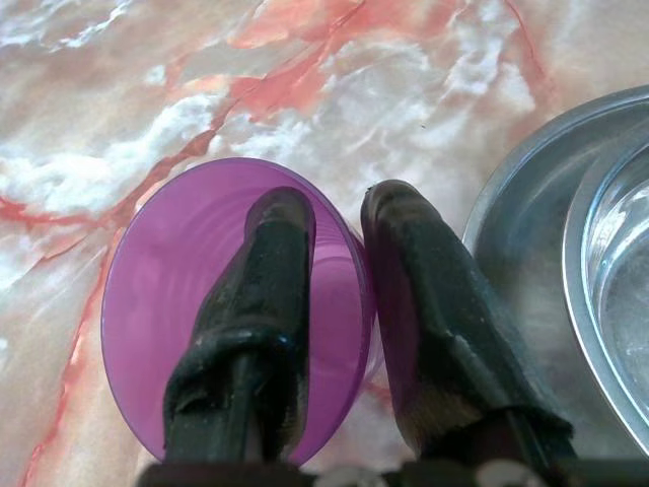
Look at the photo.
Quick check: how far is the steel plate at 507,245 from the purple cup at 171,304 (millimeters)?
127
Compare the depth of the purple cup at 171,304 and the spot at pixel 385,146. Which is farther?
spot at pixel 385,146
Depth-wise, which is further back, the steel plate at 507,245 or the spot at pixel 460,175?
spot at pixel 460,175
